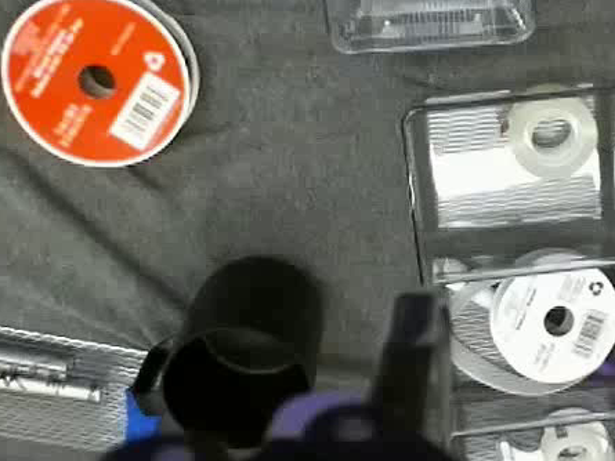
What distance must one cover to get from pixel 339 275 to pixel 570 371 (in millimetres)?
158

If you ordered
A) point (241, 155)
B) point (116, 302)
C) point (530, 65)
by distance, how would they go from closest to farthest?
point (530, 65) < point (241, 155) < point (116, 302)

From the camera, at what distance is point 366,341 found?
669mm

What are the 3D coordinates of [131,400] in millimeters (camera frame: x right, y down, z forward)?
(-108, 110, 695)

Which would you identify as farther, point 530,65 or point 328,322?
point 328,322

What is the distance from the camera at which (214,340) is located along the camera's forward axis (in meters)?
0.647

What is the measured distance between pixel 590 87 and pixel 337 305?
0.698ft

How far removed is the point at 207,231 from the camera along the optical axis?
648 mm

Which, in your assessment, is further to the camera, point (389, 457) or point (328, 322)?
point (328, 322)

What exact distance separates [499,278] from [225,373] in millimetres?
175

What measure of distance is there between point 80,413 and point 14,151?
0.589 ft

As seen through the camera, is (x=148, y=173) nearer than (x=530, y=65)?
No

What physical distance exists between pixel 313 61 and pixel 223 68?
51 millimetres

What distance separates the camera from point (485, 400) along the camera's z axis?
661 millimetres

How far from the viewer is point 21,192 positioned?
2.140 feet

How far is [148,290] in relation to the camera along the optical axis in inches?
26.41

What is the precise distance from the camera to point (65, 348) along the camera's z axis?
2.276 ft

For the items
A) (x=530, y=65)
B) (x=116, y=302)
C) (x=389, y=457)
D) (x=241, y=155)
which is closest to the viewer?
(x=389, y=457)

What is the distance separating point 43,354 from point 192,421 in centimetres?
13.9

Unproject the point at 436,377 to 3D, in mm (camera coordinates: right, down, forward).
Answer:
(16, 19, 129)

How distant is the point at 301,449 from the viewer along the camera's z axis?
0.116 m

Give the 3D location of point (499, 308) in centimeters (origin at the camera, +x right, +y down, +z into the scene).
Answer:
(11.6, 4.8, 61.0)

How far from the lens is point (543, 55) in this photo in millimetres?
576
